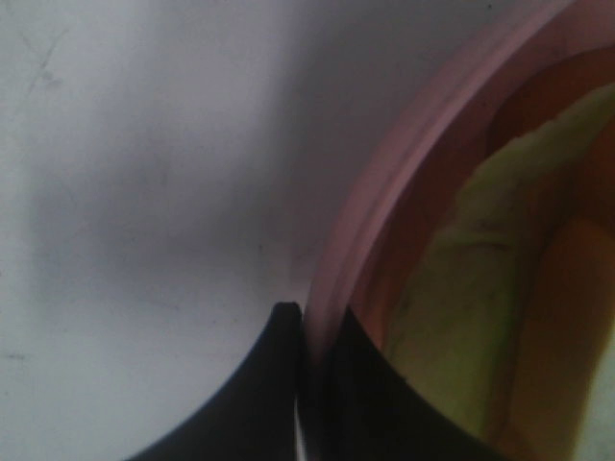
distant one of the sandwich at column 480, row 289, point column 175, row 413 = point column 175, row 413
point column 61, row 102 observed depth (inches) = 4.7
straight-line distance the sandwich at column 480, row 289 to point column 175, row 363 (inches) = 3.8
